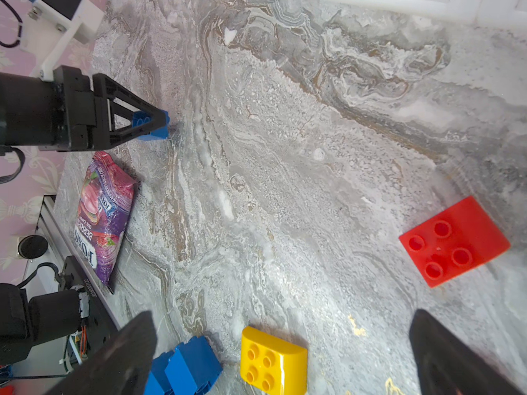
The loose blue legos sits 207 mm from the gripper's fingertips.
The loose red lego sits 115 mm from the gripper's fingertips.
